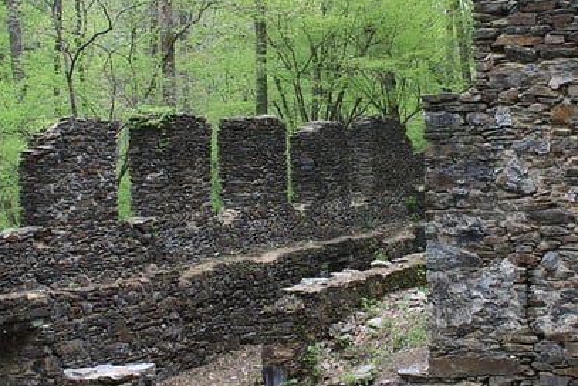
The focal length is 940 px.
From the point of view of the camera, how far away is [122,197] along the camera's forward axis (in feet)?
66.5

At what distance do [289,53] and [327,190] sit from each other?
167 inches

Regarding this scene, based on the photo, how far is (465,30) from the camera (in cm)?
2319

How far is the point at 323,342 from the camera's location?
11.8 metres

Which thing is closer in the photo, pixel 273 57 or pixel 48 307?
pixel 48 307

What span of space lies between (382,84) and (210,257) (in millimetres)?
8138

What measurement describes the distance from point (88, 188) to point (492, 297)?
8369 mm

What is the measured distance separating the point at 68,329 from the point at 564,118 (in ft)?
29.1

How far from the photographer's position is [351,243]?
63.7 feet

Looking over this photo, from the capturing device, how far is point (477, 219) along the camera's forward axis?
23.9ft

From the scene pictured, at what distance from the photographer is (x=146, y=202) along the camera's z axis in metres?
15.5

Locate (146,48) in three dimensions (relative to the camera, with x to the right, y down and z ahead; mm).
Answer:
(-3364, -3424, 22238)

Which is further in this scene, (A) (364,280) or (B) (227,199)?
(B) (227,199)

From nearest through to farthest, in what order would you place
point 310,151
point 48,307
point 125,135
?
1. point 48,307
2. point 310,151
3. point 125,135

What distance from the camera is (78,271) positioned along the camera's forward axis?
554 inches

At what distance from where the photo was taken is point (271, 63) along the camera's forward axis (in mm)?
21751

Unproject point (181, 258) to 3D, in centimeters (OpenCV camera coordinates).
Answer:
(-182, 111, 1602)

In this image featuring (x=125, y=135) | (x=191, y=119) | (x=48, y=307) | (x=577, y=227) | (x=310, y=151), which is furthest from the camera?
(x=125, y=135)

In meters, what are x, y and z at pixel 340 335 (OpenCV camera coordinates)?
(0.64, 1.78, 11.83)

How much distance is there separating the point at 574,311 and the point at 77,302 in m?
8.58

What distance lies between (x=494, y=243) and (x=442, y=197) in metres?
0.54

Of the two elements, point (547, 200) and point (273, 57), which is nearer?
point (547, 200)

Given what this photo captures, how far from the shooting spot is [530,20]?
7.07 meters
